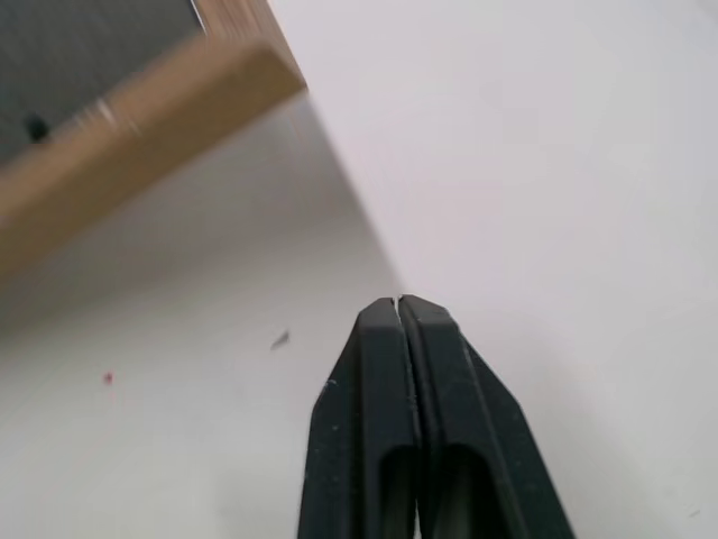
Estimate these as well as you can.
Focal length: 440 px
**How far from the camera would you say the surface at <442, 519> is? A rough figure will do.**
approximately 6 cm

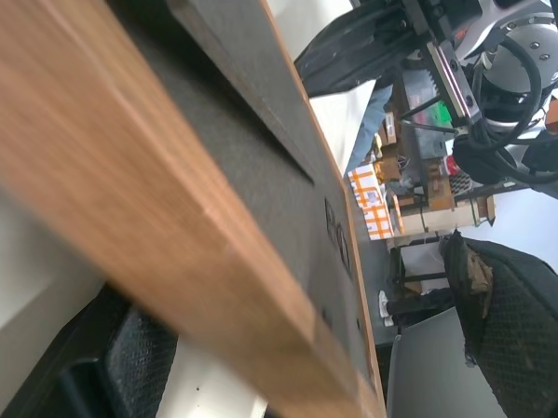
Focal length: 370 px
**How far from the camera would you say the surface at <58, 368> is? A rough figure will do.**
approximately 6 cm

